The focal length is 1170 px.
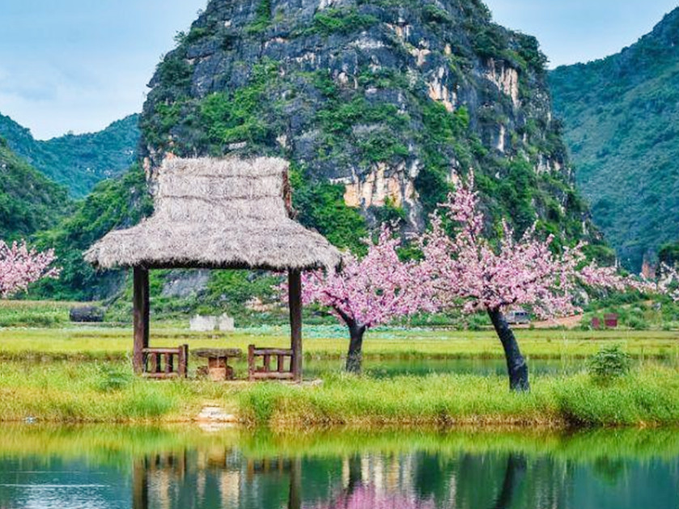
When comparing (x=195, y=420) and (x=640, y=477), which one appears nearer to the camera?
(x=640, y=477)

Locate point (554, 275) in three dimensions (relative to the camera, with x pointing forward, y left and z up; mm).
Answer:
(26933, -4846, -478)

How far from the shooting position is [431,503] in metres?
15.3

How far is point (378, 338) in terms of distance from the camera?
172 feet

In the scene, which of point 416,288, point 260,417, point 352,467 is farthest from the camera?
point 416,288

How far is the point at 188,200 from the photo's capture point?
26.9m

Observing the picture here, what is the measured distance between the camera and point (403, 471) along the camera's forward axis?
17.6 m

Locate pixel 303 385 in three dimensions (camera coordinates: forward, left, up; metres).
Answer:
(24.15, 0.75, -2.70)

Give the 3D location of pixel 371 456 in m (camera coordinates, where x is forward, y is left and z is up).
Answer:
(18.84, -0.50, -3.24)

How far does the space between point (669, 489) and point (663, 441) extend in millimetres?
4782

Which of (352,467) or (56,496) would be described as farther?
(352,467)

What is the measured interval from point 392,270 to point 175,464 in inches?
525

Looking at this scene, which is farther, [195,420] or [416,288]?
[416,288]

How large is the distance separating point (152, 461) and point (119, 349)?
1999 cm

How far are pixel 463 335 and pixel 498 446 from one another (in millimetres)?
38324

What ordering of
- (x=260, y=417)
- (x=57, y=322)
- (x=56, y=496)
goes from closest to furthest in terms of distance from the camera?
(x=56, y=496)
(x=260, y=417)
(x=57, y=322)

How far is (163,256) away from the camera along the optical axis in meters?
25.1

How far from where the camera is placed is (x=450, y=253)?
27.1 meters

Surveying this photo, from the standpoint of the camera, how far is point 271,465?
58.1 ft

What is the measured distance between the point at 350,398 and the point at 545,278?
6.12m

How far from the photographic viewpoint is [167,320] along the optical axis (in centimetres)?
7642

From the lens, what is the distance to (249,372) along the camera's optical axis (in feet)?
83.0

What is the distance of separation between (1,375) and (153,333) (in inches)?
1204
